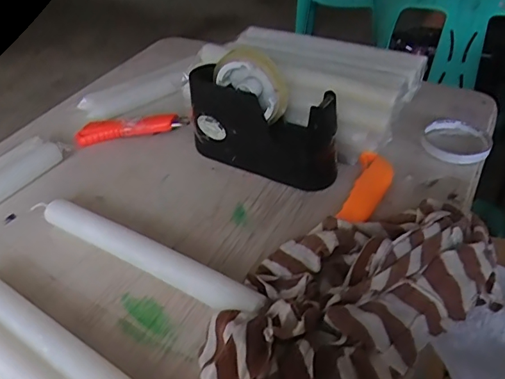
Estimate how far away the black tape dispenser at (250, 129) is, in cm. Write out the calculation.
Edges: (192, 111), (334, 144)
True span ≈ 16.7 cm
Apparent span = √((334 − 192)² + (144 − 111)²) = 146 px
Focal length ≈ 480 px
Depth = focal length × true span ÷ apparent span = 480 × 16.7 ÷ 146 = 54.9 cm
